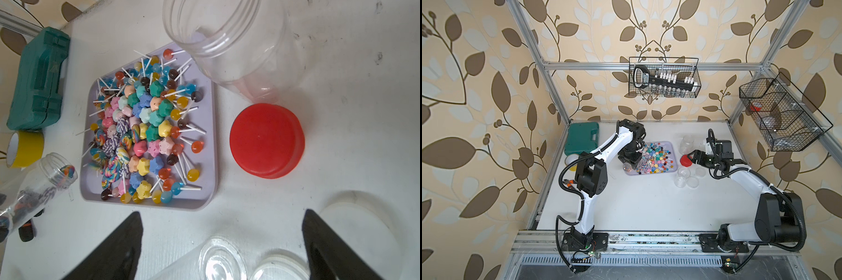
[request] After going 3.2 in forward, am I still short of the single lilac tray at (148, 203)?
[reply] yes
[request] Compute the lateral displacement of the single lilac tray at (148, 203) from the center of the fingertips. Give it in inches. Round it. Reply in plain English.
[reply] From here, 4 in left.
